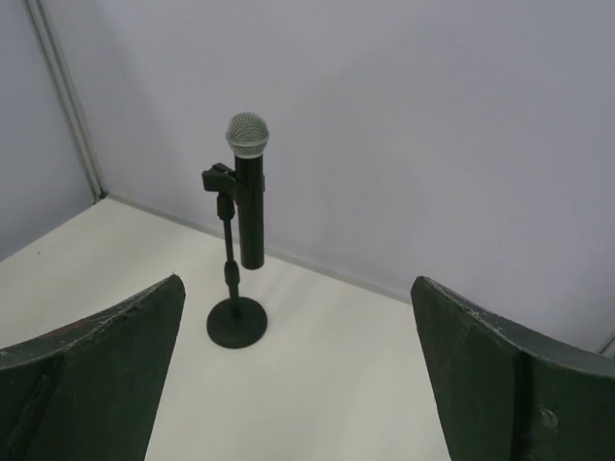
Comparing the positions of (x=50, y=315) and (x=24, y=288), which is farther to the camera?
(x=24, y=288)

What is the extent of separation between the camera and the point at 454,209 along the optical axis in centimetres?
65.0

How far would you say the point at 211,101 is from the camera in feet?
2.43

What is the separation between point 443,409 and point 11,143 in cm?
100.2

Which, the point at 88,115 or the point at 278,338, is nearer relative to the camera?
the point at 278,338

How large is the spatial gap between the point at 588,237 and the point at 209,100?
69.6cm

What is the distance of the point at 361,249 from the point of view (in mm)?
779

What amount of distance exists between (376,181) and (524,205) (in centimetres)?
24.1

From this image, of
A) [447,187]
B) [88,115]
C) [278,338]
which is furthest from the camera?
[88,115]

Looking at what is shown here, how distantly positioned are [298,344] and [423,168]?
37.1 centimetres

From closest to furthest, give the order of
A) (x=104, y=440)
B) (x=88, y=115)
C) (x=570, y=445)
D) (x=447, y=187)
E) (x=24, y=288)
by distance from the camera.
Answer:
(x=570, y=445) → (x=104, y=440) → (x=447, y=187) → (x=24, y=288) → (x=88, y=115)

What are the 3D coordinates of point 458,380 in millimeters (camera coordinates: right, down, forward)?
(42, 42, 105)

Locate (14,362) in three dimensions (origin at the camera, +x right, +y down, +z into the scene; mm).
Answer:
(-55, 25, 70)

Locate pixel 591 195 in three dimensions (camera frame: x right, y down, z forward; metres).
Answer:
(0.415, -0.050, 0.550)

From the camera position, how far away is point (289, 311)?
725 mm

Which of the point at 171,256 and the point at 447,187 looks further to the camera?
the point at 171,256

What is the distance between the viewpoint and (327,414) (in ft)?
1.88

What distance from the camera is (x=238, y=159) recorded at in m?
0.46

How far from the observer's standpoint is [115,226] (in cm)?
90.3

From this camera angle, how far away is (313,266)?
0.85m

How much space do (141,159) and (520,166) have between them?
79.9cm

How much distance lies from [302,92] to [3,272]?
69.7 centimetres

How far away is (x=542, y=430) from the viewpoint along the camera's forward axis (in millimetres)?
69
